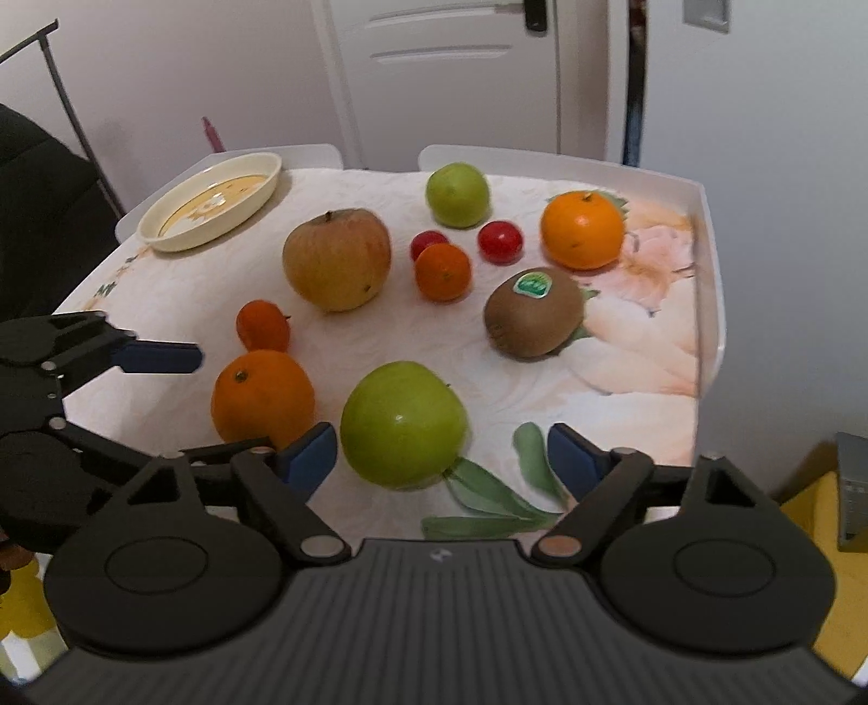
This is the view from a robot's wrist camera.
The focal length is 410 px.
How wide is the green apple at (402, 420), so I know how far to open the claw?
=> around 5.3 centimetres
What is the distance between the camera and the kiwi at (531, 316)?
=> around 20.4 centimetres
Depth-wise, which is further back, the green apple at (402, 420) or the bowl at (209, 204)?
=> the bowl
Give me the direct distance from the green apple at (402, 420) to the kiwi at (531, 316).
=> around 8.9 centimetres
